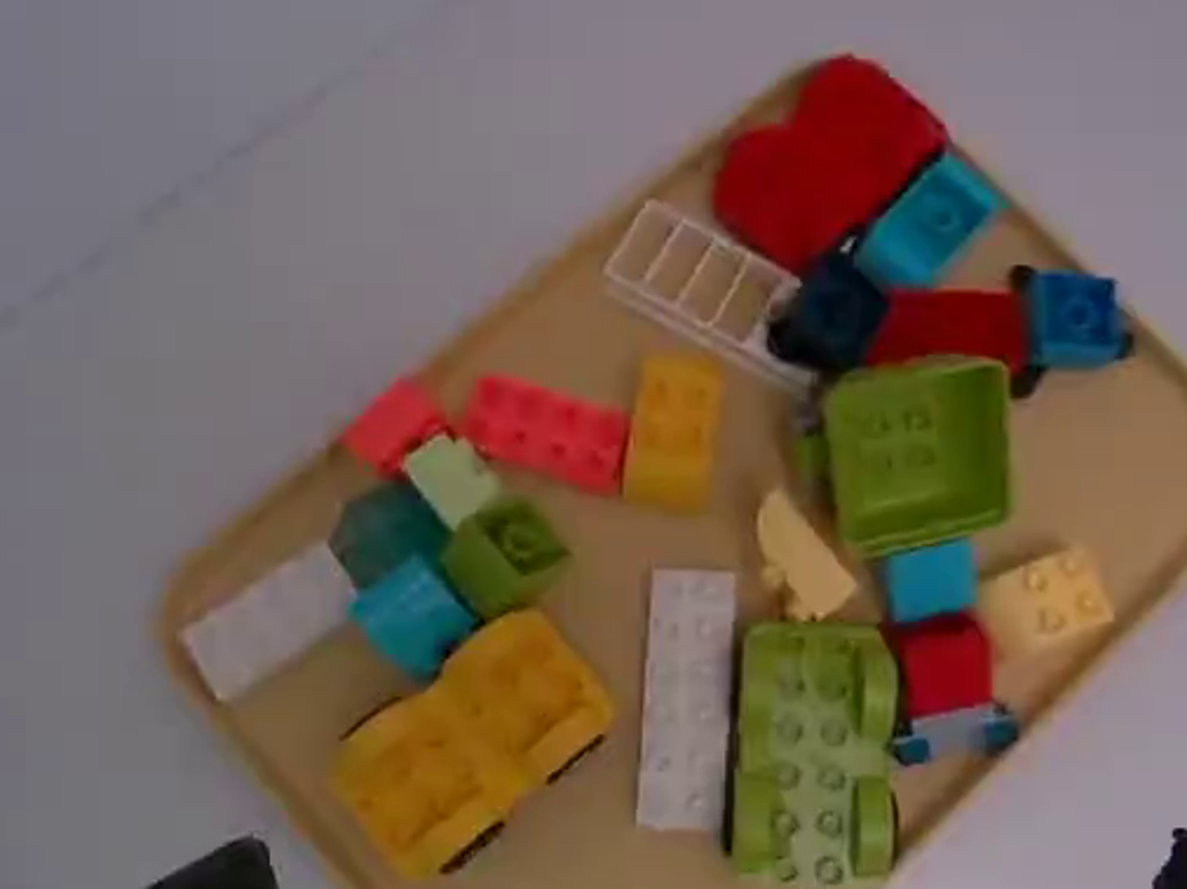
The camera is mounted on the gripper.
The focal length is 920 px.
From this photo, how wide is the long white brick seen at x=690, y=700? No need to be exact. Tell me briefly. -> Around 33 millimeters across.
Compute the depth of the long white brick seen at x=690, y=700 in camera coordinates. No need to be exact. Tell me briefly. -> The camera is 344 millimeters from the long white brick seen at x=690, y=700.
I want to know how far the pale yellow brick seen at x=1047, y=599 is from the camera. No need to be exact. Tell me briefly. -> Roughly 348 millimeters from the viewpoint.
